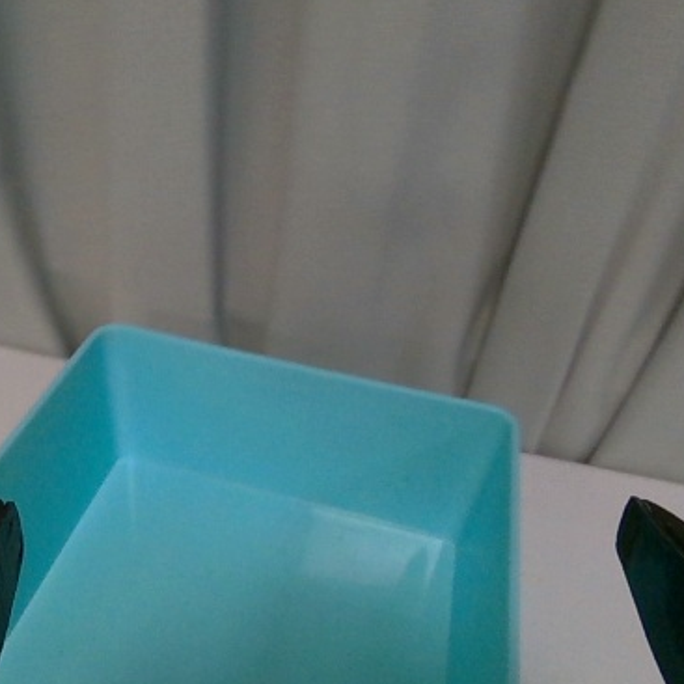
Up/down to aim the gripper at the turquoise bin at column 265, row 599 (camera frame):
down
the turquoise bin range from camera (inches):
16.1
